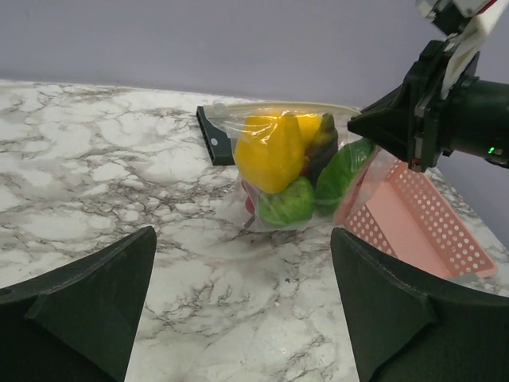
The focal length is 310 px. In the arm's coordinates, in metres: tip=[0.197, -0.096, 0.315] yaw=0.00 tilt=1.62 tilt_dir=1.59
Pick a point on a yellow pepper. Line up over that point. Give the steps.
Yellow pepper: pixel (269, 149)
Going straight down, the gripper lands at: (175, 381)
Gap right in the image ~ 0.041 m
Gap up in the image ~ 0.165 m
Image right, in the arm's axes = (cos(yaw), sin(yaw)) = (cos(0.00), sin(0.00)) = (1.000, 0.000)
Image up, in the arm's axes = (-sin(yaw), cos(yaw)) = (0.000, 1.000)
Move = gap right * image right + gap up * image up = 0.041 * (1.000, 0.000) + 0.165 * (0.000, 1.000) = (0.041, 0.165) m
New position = tip + move = (0.197, -0.096) + (0.041, 0.165) = (0.238, 0.069) m
Distance to move = sqrt(0.041**2 + 0.165**2) = 0.170 m
Lined up before moving (within 0.02 m)? 0.170 >= 0.02, so no
